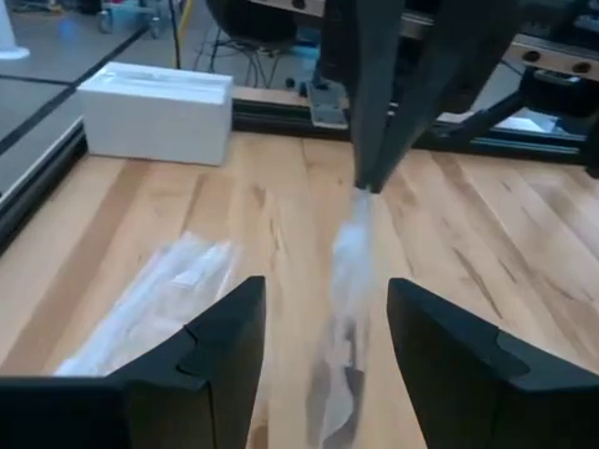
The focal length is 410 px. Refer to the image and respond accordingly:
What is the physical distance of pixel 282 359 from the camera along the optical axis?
0.289 m

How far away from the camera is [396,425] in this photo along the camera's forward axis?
0.261 metres

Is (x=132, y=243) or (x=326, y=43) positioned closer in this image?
(x=326, y=43)

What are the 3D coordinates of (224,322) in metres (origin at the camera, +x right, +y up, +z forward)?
(-0.014, -0.019, 0.076)

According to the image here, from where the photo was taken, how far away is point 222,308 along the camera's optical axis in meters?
0.082

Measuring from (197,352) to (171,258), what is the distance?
1.002 ft

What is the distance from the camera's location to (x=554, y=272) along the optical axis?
412mm

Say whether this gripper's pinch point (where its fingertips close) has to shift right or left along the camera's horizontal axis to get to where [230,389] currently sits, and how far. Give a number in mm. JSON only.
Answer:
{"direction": "left", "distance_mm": 20}

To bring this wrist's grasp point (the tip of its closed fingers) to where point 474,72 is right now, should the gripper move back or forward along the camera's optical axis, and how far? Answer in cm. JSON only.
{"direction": "forward", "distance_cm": 5.1}

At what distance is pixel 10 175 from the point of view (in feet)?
5.450

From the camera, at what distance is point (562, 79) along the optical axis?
179mm

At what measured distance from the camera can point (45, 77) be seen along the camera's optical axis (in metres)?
2.557

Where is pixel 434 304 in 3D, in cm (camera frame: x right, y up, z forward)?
(2.9, -1.7, 8.8)

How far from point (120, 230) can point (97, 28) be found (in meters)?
4.047

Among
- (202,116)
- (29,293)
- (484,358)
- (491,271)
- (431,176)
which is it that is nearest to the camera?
(484,358)

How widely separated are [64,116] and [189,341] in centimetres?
250.9

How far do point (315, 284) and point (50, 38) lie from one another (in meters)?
3.846

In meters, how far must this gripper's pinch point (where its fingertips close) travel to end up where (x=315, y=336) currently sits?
0.211

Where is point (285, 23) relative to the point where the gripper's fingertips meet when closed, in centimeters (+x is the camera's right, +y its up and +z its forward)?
(-1.6, 11.6, 8.2)

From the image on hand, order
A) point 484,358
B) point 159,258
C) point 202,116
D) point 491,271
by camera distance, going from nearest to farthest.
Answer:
1. point 484,358
2. point 159,258
3. point 491,271
4. point 202,116

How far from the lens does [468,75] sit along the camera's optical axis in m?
0.160

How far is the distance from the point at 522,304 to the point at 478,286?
0.130ft

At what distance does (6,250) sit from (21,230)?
2.7cm

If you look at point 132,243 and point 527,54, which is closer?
point 527,54

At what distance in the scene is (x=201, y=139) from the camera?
18.58 inches

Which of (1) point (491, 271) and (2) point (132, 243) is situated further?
(1) point (491, 271)

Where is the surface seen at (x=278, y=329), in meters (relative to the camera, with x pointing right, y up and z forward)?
(-0.016, -0.081, 0.311)
